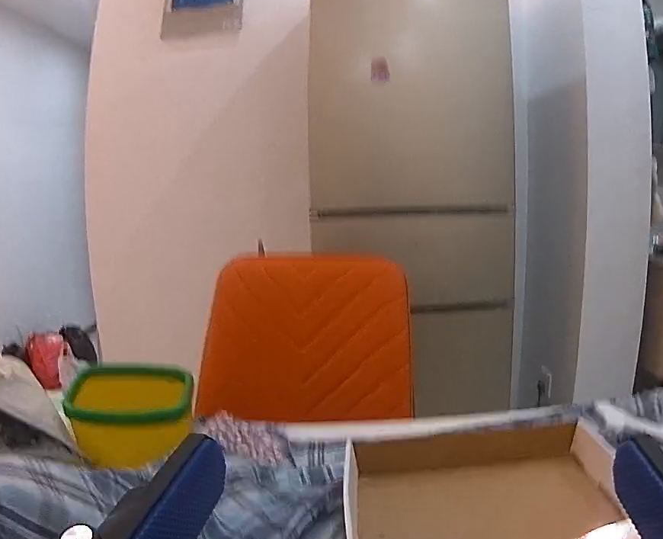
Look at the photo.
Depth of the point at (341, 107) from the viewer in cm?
The camera's distance to the point at (341, 107) comes out to 109.7 centimetres.

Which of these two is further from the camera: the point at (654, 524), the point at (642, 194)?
Looking at the point at (654, 524) and the point at (642, 194), the one further back is the point at (642, 194).

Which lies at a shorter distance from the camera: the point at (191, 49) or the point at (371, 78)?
Checking the point at (191, 49) against the point at (371, 78), the one with less depth is the point at (371, 78).

